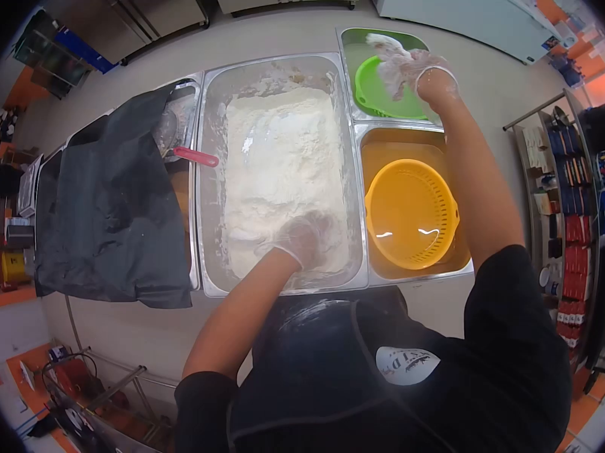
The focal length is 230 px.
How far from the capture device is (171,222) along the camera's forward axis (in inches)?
17.76

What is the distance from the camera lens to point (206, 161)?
0.42 metres

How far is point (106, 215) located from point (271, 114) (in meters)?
0.51

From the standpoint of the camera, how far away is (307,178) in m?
0.55

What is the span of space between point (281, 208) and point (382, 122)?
0.29 meters

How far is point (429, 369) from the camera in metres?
0.17

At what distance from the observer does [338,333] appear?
271 mm

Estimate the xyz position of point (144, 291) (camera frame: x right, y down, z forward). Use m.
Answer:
(-0.364, 0.143, 0.429)

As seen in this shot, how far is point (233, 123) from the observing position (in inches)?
22.42

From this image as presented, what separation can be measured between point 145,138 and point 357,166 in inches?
17.34

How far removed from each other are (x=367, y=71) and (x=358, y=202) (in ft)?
1.11

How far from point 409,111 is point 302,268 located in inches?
16.52

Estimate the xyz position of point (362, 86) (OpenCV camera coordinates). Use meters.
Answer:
(0.136, -0.332, 0.465)

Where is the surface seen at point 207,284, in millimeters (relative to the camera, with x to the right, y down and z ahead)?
(-189, 112, 425)

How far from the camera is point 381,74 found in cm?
35.9

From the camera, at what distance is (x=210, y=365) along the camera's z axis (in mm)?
265

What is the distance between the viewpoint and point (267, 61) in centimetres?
43.9

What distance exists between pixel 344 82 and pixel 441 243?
41.4cm
